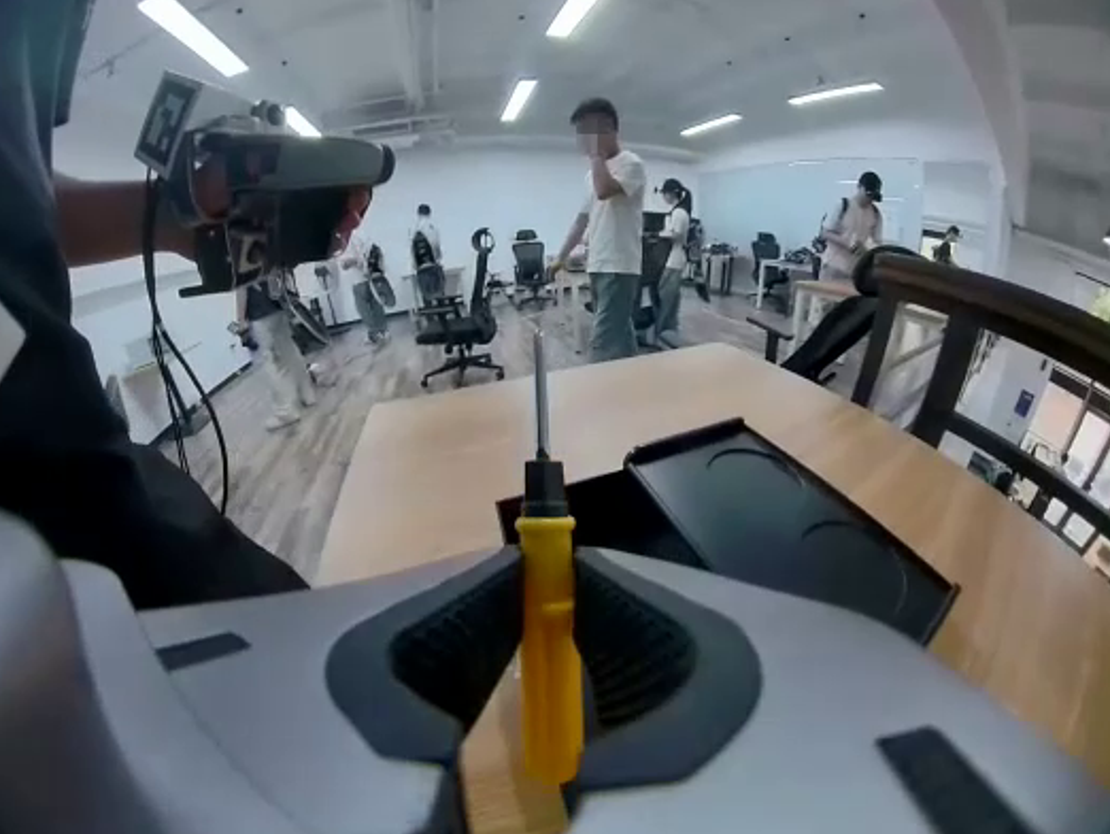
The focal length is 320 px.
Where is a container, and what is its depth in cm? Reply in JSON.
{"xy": [800, 526], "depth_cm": 18.5}
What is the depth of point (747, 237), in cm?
456.2
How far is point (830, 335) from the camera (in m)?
0.691
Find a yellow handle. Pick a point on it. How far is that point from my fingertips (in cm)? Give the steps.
Where the fingertips would meet: pixel (526, 536), depth ≈ 10.7 cm
Yellow handle: pixel (549, 666), depth ≈ 9.4 cm
Forward = object depth − fingertip depth = 9.4 − 10.7 = -1.3 cm
Right of the fingertips ≈ 0.8 cm
Down from the fingertips ≈ 4.9 cm
Total distance = √(forward² + right² + down²) = √((-1.3)² + 0.8² + 4.9²) = 5.1 cm
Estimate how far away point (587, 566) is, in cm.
9.3
